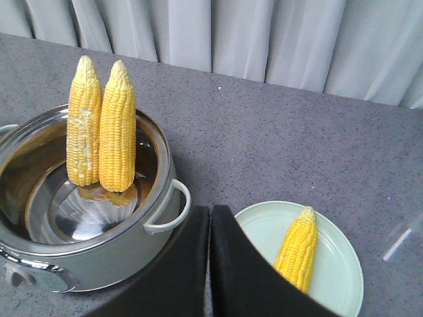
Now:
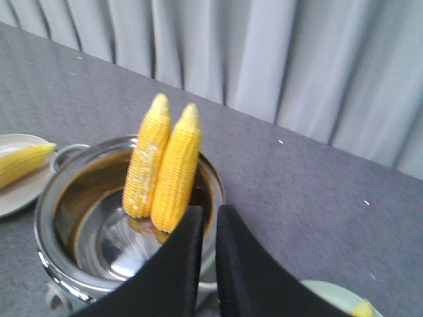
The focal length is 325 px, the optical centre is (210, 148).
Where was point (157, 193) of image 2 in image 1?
[101, 157]
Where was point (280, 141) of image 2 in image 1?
[219, 87]
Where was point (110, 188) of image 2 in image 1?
[53, 164]
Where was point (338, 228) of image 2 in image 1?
[280, 155]
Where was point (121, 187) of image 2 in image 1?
[64, 160]
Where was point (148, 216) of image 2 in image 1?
[97, 181]
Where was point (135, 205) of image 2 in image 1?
[80, 173]
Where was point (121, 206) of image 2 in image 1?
[68, 179]
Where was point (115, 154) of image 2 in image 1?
[50, 128]
